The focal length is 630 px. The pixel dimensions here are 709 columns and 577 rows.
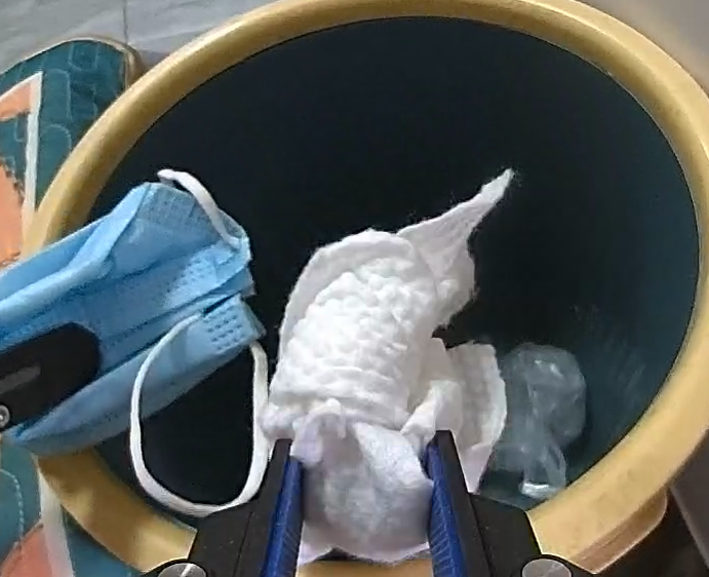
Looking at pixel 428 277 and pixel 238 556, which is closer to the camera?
pixel 238 556

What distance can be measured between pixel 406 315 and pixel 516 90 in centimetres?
17.1

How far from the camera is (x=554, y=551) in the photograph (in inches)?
4.94

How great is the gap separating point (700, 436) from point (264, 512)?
10.3 centimetres

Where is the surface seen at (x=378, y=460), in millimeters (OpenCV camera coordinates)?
(4, 30, 107)

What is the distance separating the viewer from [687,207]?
186 mm

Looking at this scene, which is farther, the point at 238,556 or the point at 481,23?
the point at 481,23

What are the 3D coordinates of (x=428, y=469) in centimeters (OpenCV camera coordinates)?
(1.3, 3.2, 10.9)

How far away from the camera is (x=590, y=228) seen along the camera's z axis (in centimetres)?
28.0

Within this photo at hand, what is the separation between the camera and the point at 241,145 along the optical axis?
297 mm

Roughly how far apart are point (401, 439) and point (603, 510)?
0.056 metres

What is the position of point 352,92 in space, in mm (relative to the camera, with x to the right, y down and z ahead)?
(-1, -94, 295)

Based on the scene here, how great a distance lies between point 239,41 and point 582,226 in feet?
0.594

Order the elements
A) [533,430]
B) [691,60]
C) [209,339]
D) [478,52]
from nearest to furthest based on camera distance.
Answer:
[209,339] → [691,60] → [478,52] → [533,430]

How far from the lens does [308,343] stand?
0.125 metres

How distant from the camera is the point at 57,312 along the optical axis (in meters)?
0.143

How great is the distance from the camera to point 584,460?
34.8cm

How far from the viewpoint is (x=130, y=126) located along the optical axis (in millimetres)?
256

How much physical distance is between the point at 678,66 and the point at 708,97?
1.5 centimetres

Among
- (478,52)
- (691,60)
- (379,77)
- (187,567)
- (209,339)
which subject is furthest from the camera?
(379,77)

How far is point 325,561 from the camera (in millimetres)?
141

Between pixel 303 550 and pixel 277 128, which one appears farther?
pixel 277 128

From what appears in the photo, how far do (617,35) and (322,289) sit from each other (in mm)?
161
